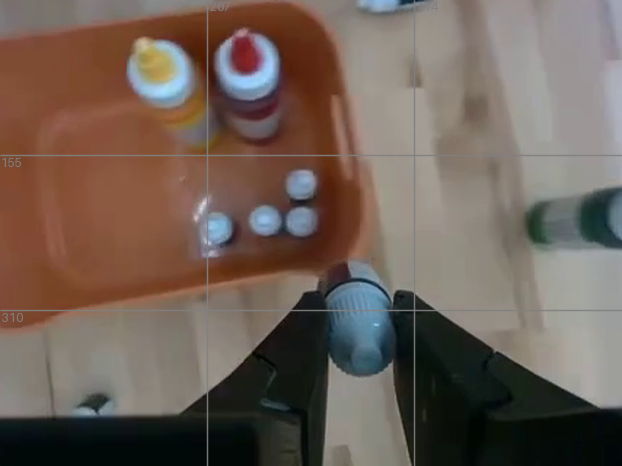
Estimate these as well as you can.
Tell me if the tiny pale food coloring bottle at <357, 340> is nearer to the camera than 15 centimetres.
yes
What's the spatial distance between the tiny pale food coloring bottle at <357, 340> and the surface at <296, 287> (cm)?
22.1 centimetres
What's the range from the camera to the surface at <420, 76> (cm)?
32.3 centimetres
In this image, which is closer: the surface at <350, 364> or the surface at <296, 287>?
the surface at <350, 364>
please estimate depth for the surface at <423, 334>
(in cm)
8.4 centimetres
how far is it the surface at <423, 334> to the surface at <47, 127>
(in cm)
30.1 centimetres
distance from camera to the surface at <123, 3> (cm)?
31.5 centimetres
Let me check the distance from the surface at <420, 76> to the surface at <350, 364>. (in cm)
27.3 centimetres
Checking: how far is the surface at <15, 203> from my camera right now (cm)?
28.0 centimetres
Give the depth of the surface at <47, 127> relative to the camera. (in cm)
30.4 centimetres
